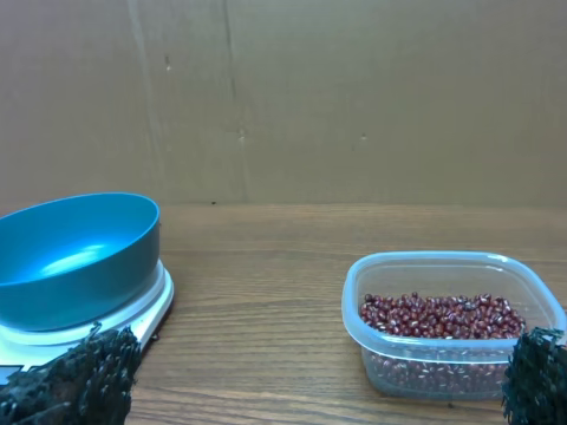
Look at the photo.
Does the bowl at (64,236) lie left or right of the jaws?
left
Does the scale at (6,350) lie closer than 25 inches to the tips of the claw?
Yes.
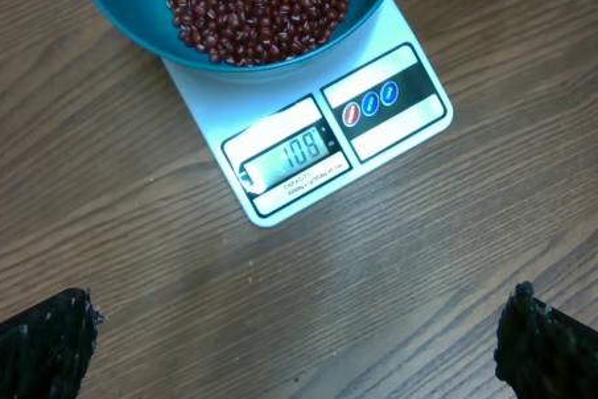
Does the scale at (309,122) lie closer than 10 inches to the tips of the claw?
Yes.
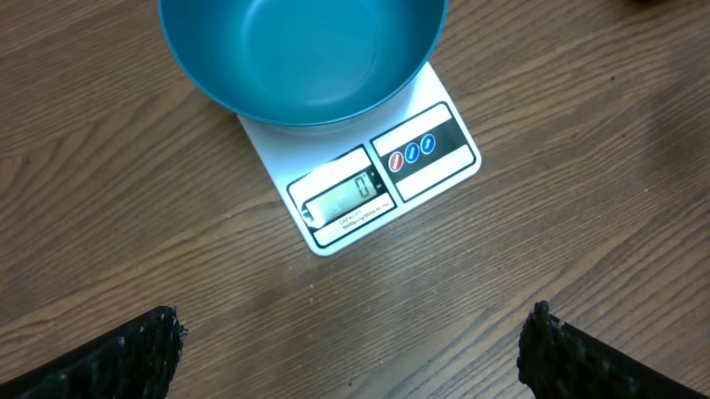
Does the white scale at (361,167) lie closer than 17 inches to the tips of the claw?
Yes.
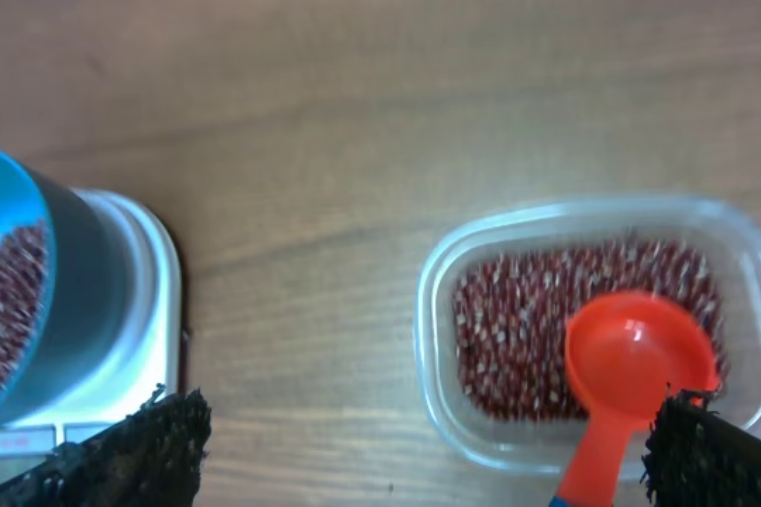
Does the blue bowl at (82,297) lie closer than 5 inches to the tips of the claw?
No.
